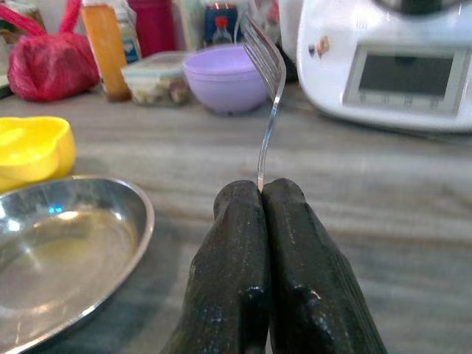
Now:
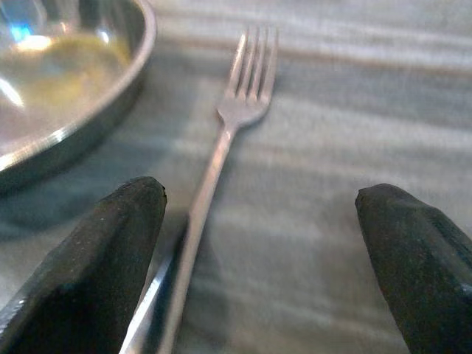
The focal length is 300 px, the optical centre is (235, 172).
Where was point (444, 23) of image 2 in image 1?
[347, 197]
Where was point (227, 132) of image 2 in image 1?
hidden
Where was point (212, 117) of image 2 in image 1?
hidden
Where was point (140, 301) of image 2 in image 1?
out of view
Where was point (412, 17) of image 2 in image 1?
[327, 191]
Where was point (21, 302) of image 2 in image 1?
on the gripper
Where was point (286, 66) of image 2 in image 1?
hidden
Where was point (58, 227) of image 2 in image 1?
out of view
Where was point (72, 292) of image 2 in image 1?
on the gripper
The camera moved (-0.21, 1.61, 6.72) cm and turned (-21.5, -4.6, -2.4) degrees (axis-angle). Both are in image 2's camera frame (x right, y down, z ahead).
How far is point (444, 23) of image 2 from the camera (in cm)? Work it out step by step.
Same point in image 1: (347, 197)
Lens distortion: small
Corrected for the turn = (347, 197) rotated by (21.5, 4.6, 2.4) degrees = (382, 86)
Disparity in y = 86 - 23 = 63 px
Pixels from centre = 86 - 172 = -86 px
Depth = (focal length * move down - pixels from centre * move ahead) / disparity = (300 * 1.61 - (-86) * 6.72) / 63 = (483 - (-577.92)) / 63 = 1060.92 / 63 = 16.8 cm
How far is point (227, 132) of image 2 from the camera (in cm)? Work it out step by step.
Same point in image 1: hidden, so can't triangulate
Depth by eye ≈ 13.0 cm
